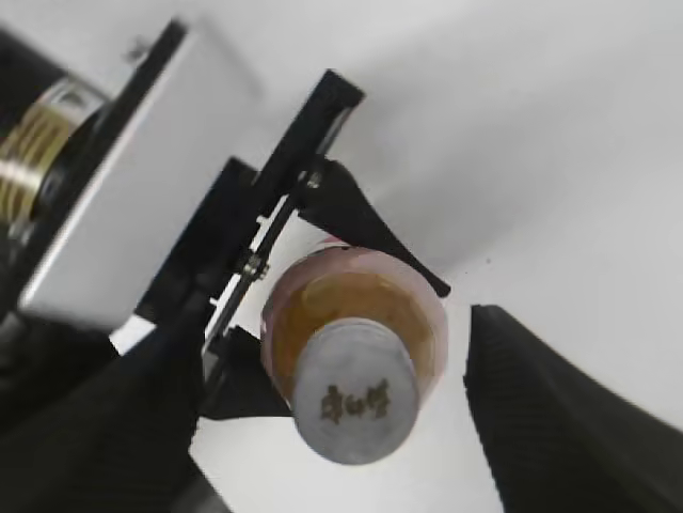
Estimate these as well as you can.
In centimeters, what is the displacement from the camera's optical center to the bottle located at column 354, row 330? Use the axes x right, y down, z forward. (0.2, 2.1, 11.7)
